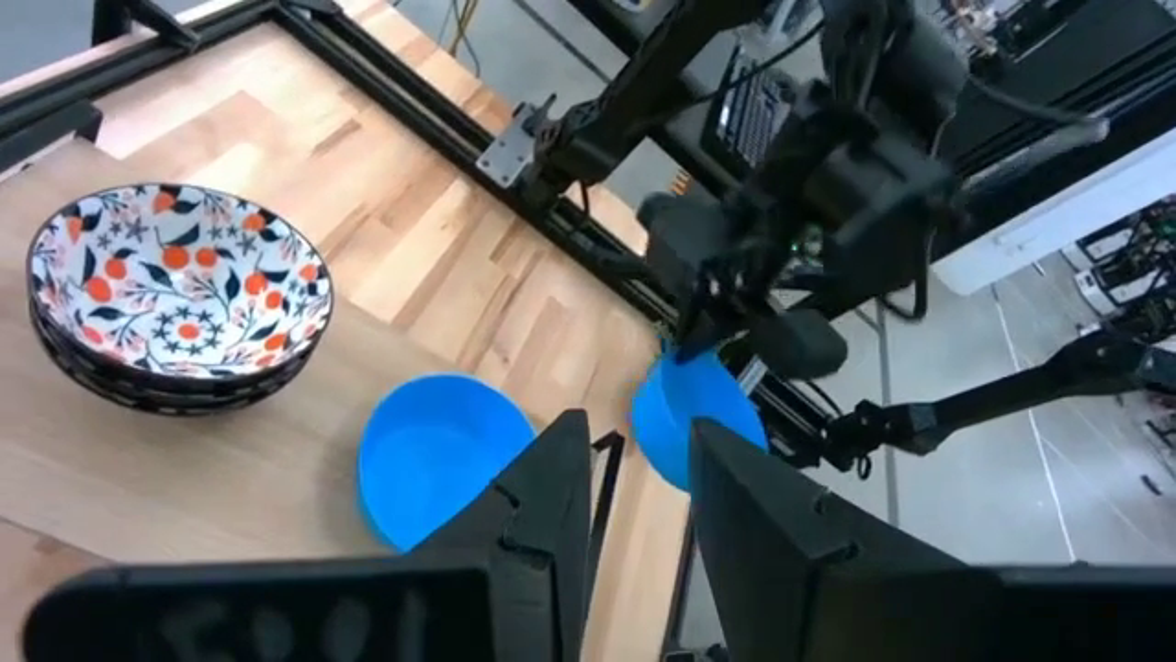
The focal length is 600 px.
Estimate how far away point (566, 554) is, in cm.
6.9
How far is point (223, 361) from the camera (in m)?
0.307
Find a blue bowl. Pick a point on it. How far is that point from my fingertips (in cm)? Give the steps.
Where the fingertips would meet: at (648, 441), depth ≈ 11.0 cm
Blue bowl: at (447, 433), depth ≈ 41.1 cm
Ahead = object depth − fingertip depth = 41.1 − 11.0 = 30.1 cm
Right of the fingertips ≈ -11.1 cm
Down from the fingertips ≈ 4.7 cm
Distance = √(ahead² + right² + down²) = √(30.1² + (-11.1)² + 4.7²) = 32.4 cm
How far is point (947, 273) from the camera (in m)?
4.502
